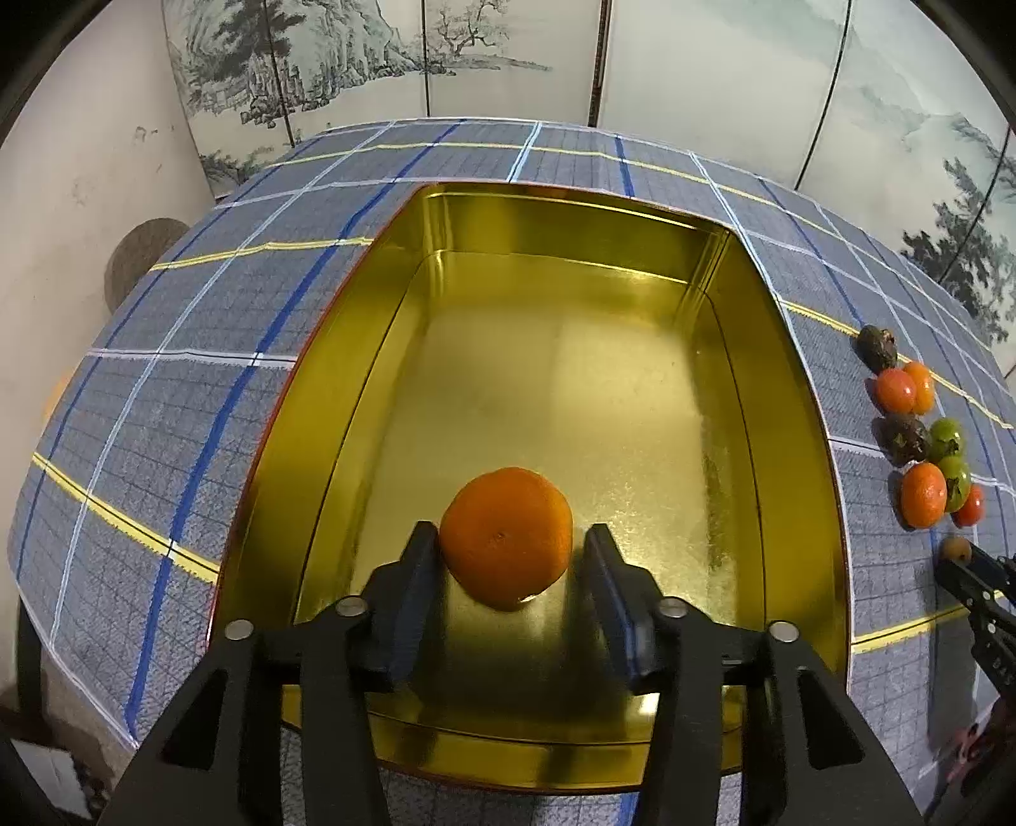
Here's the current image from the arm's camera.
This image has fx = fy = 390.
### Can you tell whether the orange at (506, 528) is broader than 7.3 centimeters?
No.

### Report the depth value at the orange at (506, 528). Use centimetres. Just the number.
10.1

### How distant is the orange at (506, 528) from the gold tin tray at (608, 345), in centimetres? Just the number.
11.7

